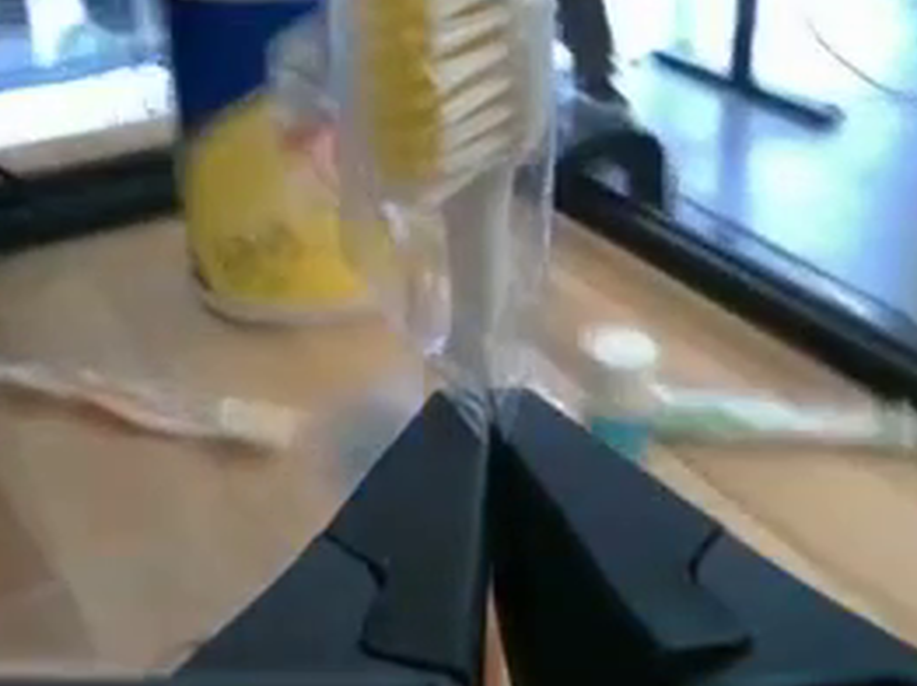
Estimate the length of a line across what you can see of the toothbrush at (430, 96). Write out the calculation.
Actual span ~ 1.9 cm
Edge pixels: (355, 96), (551, 96)
Span in the image = 551 - 355 = 196 px
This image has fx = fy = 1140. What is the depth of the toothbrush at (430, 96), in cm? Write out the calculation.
Depth = focal length * actual span / span in the image = 1140 * 1.9 / 196 = 11.1 cm
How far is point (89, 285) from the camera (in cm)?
59.9
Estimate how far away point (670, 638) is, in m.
0.06
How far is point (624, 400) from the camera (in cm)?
34.2
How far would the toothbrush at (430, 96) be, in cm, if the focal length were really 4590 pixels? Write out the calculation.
Depth = focal length * actual span / span in the image = 4590 * 1.9 / 196 = 44.5 cm
